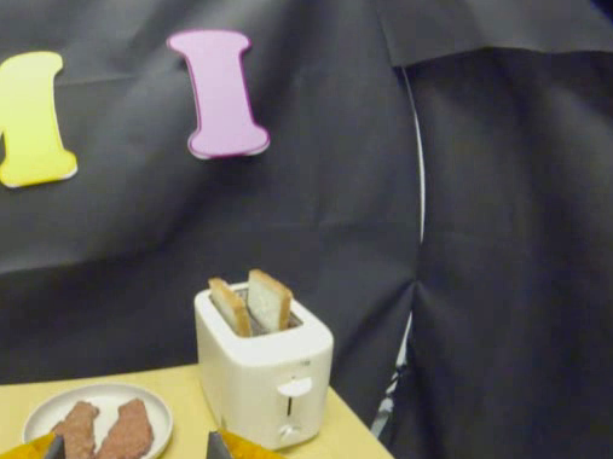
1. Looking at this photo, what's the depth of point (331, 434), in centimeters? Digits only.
44.2
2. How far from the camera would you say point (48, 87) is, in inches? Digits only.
22.2
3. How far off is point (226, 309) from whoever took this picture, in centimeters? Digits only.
43.7
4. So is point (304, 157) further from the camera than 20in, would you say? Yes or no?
Yes
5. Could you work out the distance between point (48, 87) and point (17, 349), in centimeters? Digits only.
58.3
